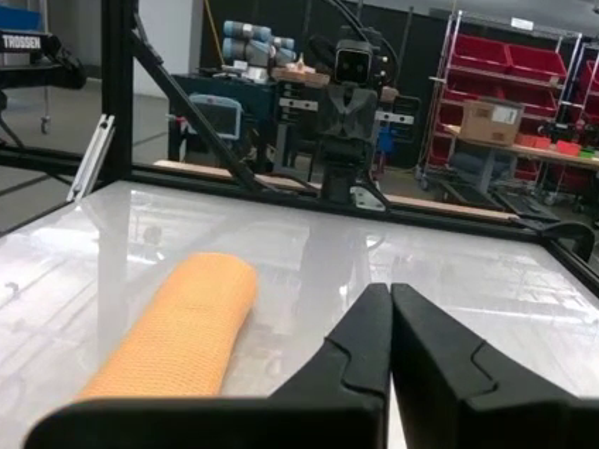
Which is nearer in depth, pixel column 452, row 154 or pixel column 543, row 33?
pixel column 452, row 154
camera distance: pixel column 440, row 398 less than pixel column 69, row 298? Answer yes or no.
yes
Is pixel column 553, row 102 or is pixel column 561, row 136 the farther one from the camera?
pixel column 553, row 102
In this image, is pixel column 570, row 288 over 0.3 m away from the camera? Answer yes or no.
yes
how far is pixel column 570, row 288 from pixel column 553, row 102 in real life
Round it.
about 4.0 m
